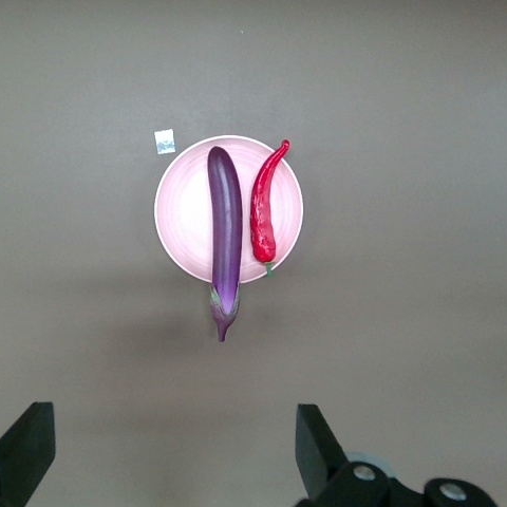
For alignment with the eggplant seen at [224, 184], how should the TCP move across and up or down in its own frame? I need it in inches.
1.4 in right, then 4.9 in up
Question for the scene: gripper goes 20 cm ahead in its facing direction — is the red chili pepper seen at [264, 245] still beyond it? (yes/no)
Yes
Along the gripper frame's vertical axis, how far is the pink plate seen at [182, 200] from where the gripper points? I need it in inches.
4.2 in up
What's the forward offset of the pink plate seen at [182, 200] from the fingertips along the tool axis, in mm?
403 mm
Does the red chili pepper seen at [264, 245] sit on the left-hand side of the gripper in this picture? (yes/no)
No
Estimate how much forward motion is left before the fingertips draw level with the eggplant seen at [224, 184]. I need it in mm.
365 mm
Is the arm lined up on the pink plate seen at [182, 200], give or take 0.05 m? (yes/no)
No
